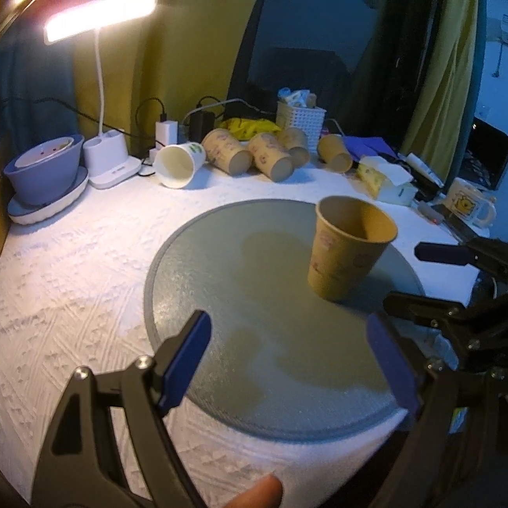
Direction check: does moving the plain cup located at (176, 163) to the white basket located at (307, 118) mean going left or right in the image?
right

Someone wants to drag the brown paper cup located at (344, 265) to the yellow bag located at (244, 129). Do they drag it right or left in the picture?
left

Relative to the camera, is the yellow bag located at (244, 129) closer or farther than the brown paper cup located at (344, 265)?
farther

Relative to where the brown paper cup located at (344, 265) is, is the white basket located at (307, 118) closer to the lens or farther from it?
farther

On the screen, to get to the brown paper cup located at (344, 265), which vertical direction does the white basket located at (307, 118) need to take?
down

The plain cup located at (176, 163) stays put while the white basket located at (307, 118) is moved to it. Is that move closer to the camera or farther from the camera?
closer

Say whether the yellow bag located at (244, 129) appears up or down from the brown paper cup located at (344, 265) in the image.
up

